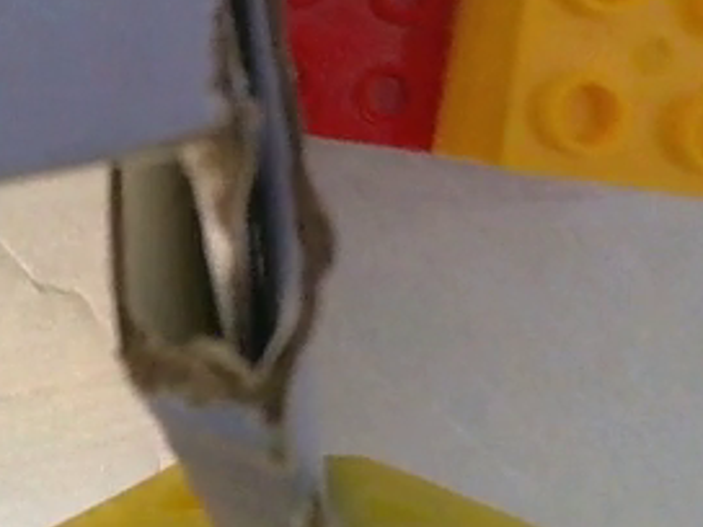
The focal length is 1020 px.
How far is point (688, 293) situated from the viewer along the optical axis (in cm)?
18.5

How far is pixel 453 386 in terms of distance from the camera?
18.2cm

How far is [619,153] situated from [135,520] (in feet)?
0.23

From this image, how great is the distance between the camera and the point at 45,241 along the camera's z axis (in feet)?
0.56

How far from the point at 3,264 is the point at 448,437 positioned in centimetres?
8.2

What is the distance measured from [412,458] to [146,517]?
0.354ft

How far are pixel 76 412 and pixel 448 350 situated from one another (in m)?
0.07

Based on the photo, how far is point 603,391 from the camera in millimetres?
186

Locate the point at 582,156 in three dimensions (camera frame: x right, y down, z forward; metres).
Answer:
(0.026, -0.012, 0.116)

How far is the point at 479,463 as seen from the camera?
0.18 m

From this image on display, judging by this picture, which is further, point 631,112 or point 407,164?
point 407,164

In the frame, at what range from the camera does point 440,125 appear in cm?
15.1

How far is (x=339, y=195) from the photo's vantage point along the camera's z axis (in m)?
0.17

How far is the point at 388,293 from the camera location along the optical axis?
0.18m

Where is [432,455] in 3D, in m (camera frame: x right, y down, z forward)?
(0.014, 0.033, 0.184)

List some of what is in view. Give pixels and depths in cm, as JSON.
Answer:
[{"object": "red brick", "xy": [363, 34], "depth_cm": 15.1}, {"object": "yellow brick", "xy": [634, 47], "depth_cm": 11.7}]
